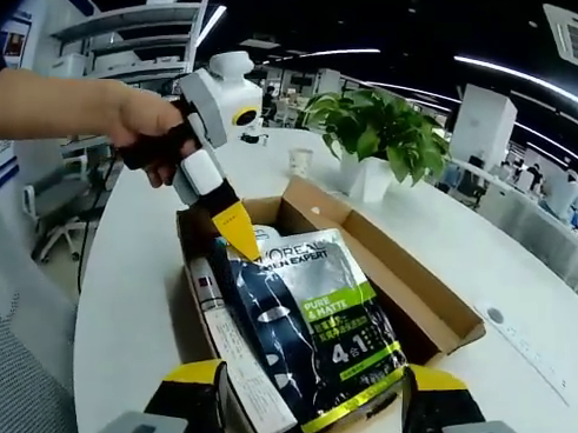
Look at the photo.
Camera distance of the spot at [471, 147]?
Roughly 159.6 inches
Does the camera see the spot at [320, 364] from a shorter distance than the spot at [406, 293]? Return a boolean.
True
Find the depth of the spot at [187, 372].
Roughly 3.0 inches
